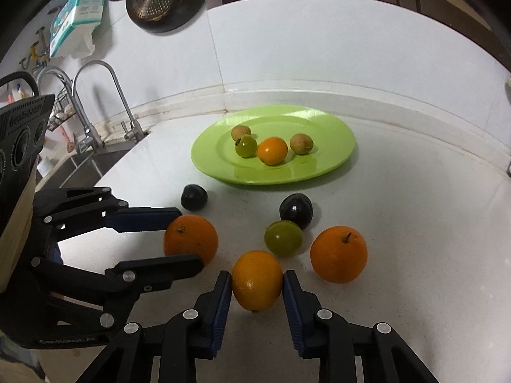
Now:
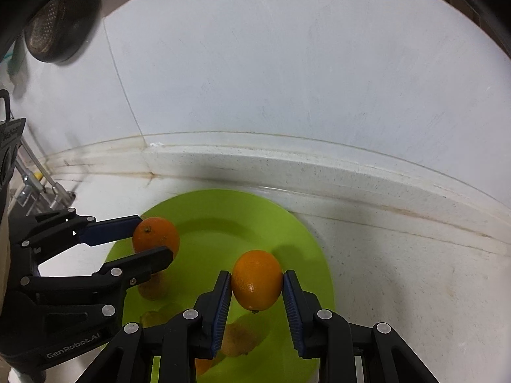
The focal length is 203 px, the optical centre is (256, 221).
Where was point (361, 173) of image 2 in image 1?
[360, 97]
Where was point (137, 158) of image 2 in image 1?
[216, 99]
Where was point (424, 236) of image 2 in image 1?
[411, 136]
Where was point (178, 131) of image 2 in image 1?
[251, 80]
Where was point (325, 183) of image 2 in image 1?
[341, 105]
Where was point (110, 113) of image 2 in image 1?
[200, 69]
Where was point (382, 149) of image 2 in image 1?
[370, 85]
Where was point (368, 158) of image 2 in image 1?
[363, 90]
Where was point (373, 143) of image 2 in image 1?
[364, 81]
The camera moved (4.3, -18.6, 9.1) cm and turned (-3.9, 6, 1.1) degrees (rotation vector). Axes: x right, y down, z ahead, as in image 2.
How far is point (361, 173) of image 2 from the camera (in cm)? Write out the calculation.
Match in image 1: (360, 97)
Lens distortion: too large to triangulate
Depth ≈ 17.5 cm
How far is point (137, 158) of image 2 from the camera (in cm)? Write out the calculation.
Match in image 1: (216, 99)
Lens distortion: too large to triangulate
Depth ≈ 23.8 cm
